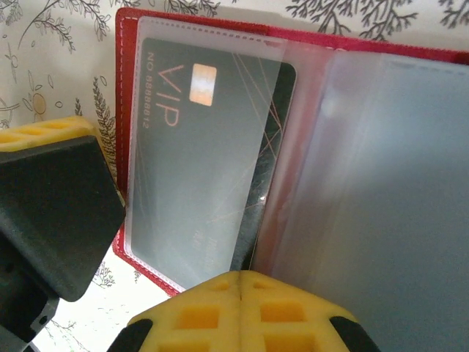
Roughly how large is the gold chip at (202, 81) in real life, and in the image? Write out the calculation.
Real size ≈ 1.1 cm
Edge pixels: (199, 104), (205, 65)
Apparent size = √((205 − 199)² + (104 − 65)²) = 39 px
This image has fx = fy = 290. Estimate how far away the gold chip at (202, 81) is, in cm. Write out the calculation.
Distance = focal length × real size / apparent size = 290 × 1.1 / 39 = 8.2 cm
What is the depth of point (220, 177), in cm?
9.0
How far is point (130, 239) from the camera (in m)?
0.12
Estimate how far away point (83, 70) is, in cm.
12.8
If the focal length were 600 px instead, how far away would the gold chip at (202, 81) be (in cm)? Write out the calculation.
Distance = focal length × real size / apparent size = 600 × 1.1 / 39 = 16.9 cm
